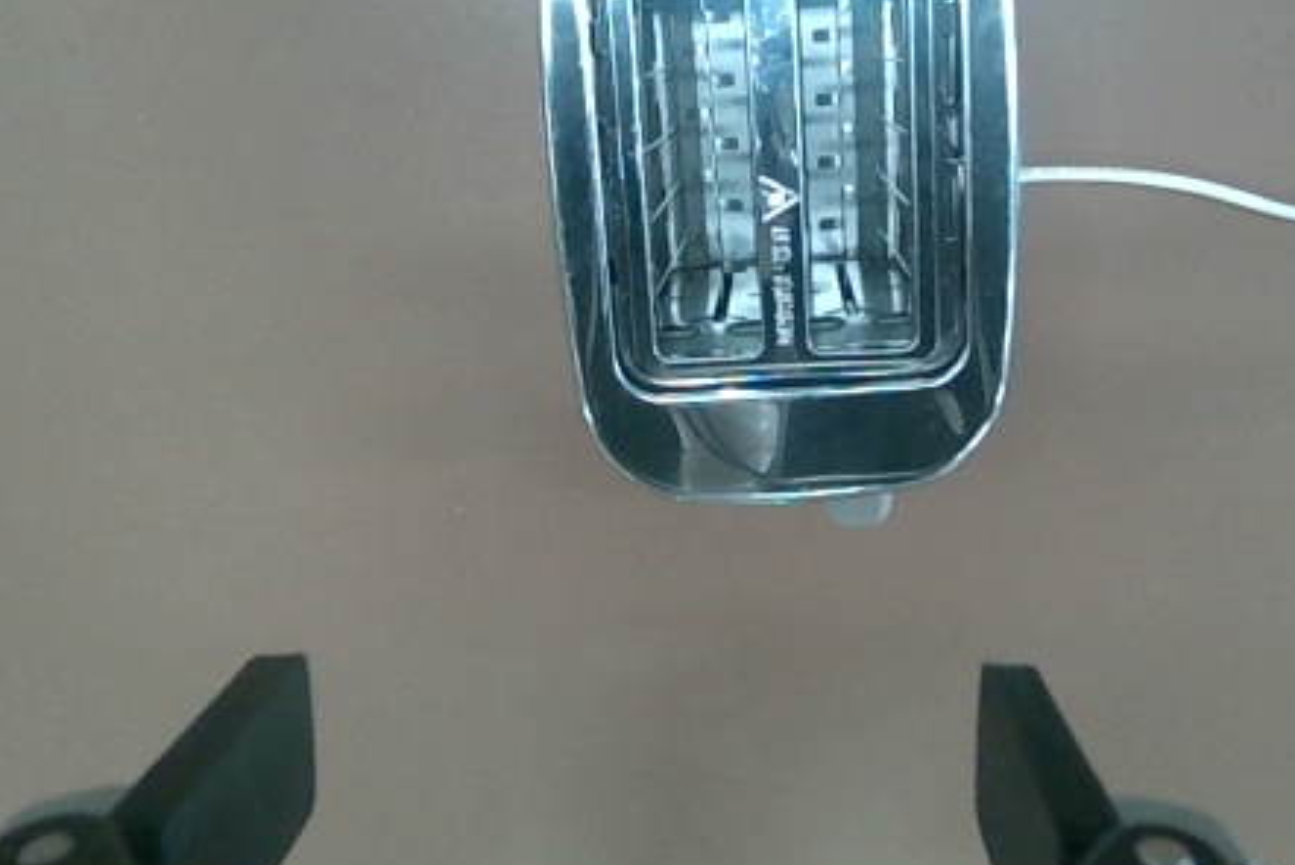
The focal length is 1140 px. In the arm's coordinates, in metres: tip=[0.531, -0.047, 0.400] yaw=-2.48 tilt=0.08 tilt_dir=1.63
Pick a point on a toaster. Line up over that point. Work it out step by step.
Toaster: pixel (777, 244)
Where the gripper would land: (722, 328)
Gap right in the picture ≈ 0.019 m
Gap up in the picture ≈ 0.031 m
Picture right, in the arm's axes = (cos(yaw), sin(yaw)) = (cos(-2.48), sin(-2.48)) = (-0.789, -0.614)
Picture up, in the arm's axes = (-sin(yaw), cos(yaw)) = (0.614, -0.789)
Move = gap right · picture right + gap up · picture up = 0.019 · (-0.789, -0.614) + 0.031 · (0.614, -0.789) = (0.004, -0.036) m
Goal = tip + move = (0.531, -0.047) + (0.004, -0.036) = (0.535, -0.083) m
Length of the move = √(0.004² + (-0.036)²) = 0.036 m
Lined up before the move (within 0.02 m)? 0.036 ≥ 0.02, so no
